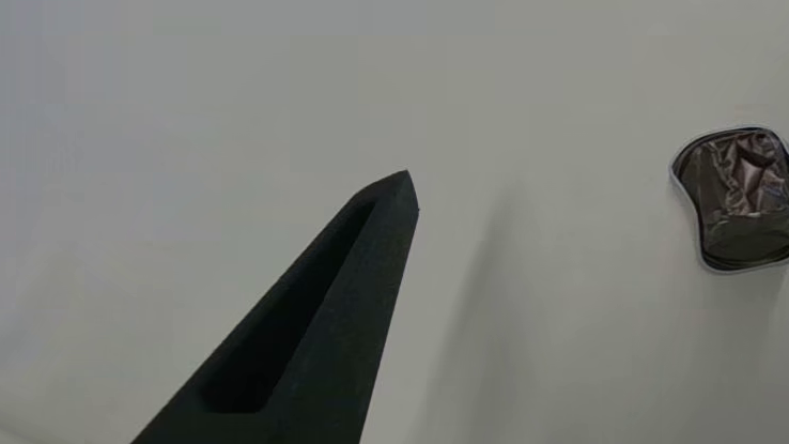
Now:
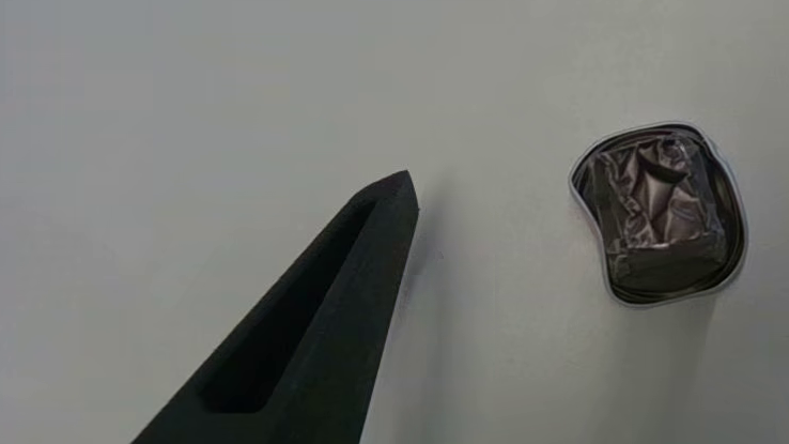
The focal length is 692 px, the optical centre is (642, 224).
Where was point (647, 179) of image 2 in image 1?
[743, 163]
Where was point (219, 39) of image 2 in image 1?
[381, 43]
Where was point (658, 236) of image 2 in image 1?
[751, 207]
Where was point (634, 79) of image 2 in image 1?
[722, 89]
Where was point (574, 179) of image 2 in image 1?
[674, 166]
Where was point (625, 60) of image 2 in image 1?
[716, 73]
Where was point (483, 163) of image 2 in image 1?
[596, 152]
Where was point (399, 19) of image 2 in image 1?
[529, 33]
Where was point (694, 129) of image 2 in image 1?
[771, 132]
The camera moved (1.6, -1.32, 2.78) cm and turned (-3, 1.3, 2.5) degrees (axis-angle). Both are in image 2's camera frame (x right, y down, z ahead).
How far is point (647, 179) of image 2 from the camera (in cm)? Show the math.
Match in image 1: (743, 163)
Lens distortion: small
Without the rotation = (743, 163) rotated by (3, -1.3, -2.5) degrees = (724, 123)
Shift in x = 724 − 647 = 77 px
Pixels from centre = 724 − 642 = 82 px
Depth = (focal length × move right − pixels from centre × move ahead) / shift = (692 × 1.6 − 82 × 2.78) / 77 = (1107.2 − 227.96) / 77 = 879.24 / 77 = 11.4 cm
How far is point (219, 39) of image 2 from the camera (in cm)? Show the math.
Match in image 1: (381, 43)
Lens distortion: small
Without the rotation = (381, 43) rotated by (3, -1.3, -2.5) degrees = (350, 14)
Shift in x = 350 − 219 = 131 px
Pixels from centre = 350 − 642 = -292 px
Depth = (focal length × move right − pixels from centre × move ahead) / shift = (692 × 1.6 − (-292) × 2.78) / 131 = (1107.2 − (-811.76)) / 131 = 1918.96 / 131 = 14.6 cm
